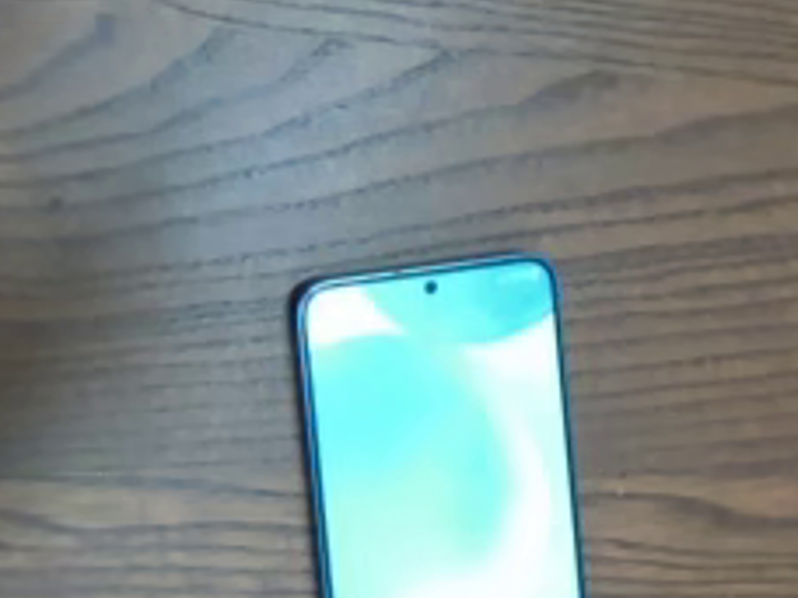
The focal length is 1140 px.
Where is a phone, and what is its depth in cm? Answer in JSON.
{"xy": [432, 351], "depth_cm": 30.9}
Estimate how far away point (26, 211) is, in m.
0.291
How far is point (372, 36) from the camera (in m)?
0.315
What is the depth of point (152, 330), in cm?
29.9
